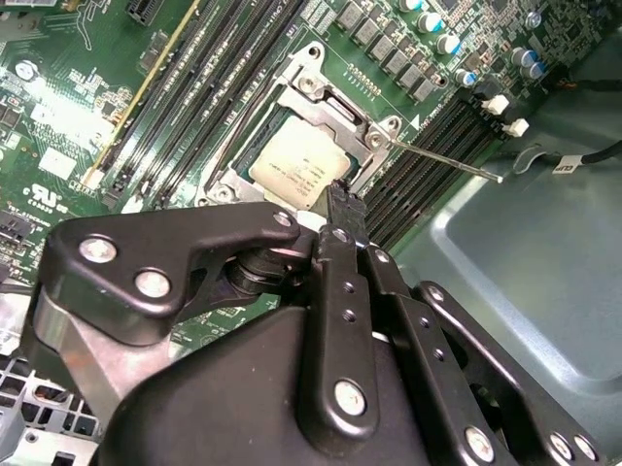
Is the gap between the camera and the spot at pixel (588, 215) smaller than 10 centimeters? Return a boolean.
false

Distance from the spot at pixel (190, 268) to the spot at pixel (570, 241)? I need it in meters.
0.168 meters

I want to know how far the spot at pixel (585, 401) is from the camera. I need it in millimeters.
136 millimeters

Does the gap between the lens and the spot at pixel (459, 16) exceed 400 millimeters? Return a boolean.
false

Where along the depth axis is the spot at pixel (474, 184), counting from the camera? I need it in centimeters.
23.0 centimeters

